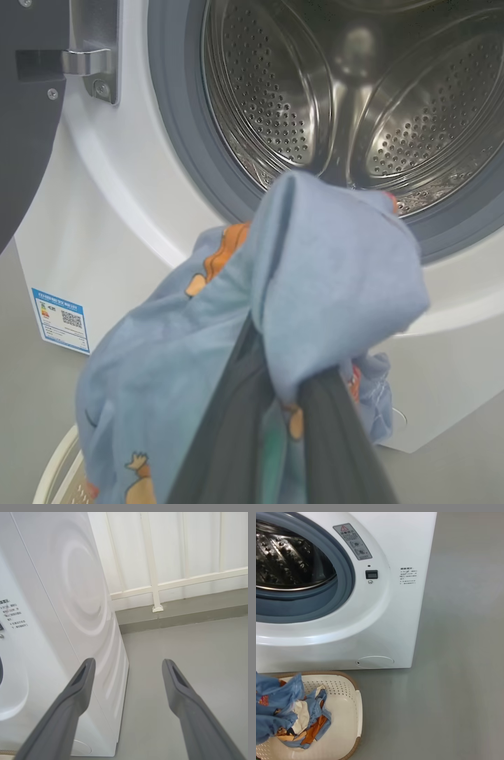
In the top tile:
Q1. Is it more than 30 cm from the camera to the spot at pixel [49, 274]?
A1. Yes

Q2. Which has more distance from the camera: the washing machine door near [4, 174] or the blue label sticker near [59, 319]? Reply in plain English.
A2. Of the two, the blue label sticker near [59, 319] and the washing machine door near [4, 174], the farther is the blue label sticker.

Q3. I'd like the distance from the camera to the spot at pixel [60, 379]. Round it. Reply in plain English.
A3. The spot at pixel [60, 379] is at a depth of 49 cm.

